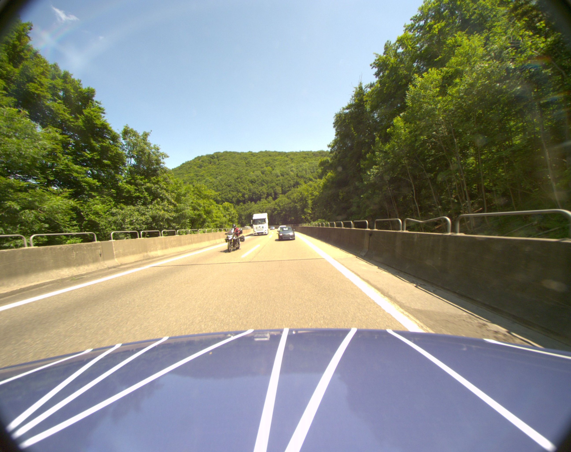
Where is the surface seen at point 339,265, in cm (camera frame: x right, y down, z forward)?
(217, 154, 824)

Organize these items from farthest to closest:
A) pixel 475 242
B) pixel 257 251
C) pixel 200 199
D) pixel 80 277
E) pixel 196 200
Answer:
pixel 200 199 > pixel 196 200 > pixel 475 242 > pixel 257 251 > pixel 80 277

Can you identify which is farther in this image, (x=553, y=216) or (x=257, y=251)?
(x=553, y=216)

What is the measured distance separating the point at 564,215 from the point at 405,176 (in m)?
16.1

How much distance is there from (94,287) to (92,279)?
166 centimetres

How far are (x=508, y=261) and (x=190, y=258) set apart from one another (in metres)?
12.8

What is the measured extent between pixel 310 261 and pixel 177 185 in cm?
2183

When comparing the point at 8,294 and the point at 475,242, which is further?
the point at 475,242

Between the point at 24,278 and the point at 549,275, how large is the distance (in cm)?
1160

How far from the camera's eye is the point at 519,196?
2191 centimetres

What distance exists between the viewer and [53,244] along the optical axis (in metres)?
14.0

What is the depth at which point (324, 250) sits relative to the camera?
13001 mm

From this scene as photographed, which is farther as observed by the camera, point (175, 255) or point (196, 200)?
point (196, 200)

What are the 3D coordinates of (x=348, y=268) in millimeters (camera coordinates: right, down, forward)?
(2354, 1544, 7670)

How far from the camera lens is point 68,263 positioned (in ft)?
23.3

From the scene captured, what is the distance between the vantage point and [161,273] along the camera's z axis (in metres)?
7.85

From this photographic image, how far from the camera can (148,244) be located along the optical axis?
445 inches

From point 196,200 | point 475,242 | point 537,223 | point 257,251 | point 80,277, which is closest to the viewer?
point 80,277

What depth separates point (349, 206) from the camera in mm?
47613

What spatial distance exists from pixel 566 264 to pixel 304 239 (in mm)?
20467

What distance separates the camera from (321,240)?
18662 millimetres

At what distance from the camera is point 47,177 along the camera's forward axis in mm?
16069

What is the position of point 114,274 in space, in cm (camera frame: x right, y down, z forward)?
(-698, 188, 811)
